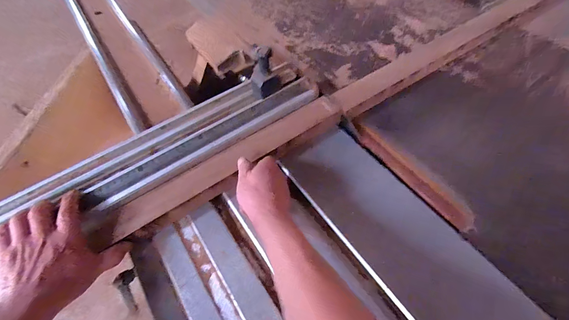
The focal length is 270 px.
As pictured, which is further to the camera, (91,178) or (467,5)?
(467,5)

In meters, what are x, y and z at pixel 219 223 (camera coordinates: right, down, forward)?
(-0.102, 0.100, 0.430)

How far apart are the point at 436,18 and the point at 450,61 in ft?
0.602

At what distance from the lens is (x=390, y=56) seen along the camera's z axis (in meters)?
0.623

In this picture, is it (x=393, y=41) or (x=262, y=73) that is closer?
(x=262, y=73)

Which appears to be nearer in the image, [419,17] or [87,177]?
[87,177]

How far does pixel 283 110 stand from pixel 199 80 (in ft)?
1.355

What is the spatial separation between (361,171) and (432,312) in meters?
0.217

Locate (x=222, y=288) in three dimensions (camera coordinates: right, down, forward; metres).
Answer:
(-0.086, 0.177, 0.376)

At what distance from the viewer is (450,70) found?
0.587m

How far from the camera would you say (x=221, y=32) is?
0.731 metres

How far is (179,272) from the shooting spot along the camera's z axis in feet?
1.274

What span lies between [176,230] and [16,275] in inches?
7.05

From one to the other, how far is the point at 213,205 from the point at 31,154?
2.710 ft

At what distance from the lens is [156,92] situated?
72.5 cm

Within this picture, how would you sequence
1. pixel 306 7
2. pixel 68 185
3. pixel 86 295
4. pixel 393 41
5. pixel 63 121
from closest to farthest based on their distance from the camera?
pixel 68 185, pixel 393 41, pixel 306 7, pixel 63 121, pixel 86 295

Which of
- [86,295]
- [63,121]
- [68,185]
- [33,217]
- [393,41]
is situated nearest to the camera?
[33,217]

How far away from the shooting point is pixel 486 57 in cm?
61.7

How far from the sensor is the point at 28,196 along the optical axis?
0.388 m

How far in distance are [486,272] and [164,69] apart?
2.701ft

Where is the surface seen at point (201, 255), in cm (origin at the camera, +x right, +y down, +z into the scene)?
(-12.2, 14.1, 40.2)

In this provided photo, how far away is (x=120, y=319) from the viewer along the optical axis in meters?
1.078

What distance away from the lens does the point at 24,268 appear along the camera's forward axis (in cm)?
31.7
